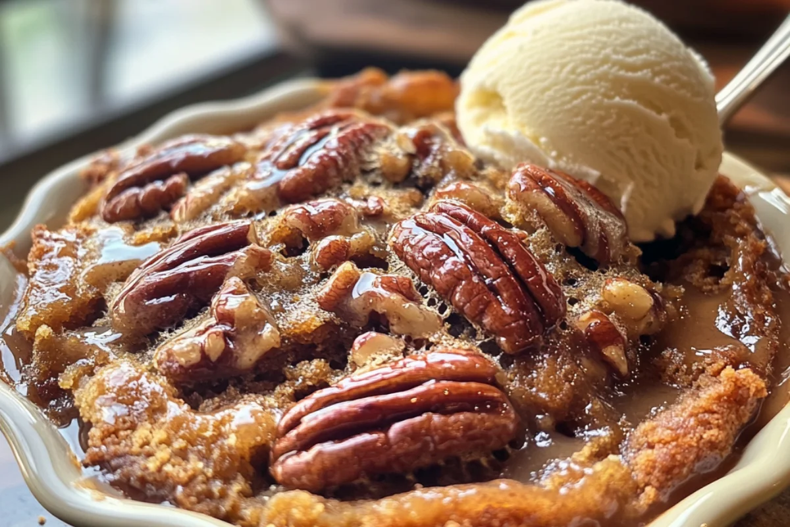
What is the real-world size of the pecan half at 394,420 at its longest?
33 mm
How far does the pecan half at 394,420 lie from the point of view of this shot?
161 mm
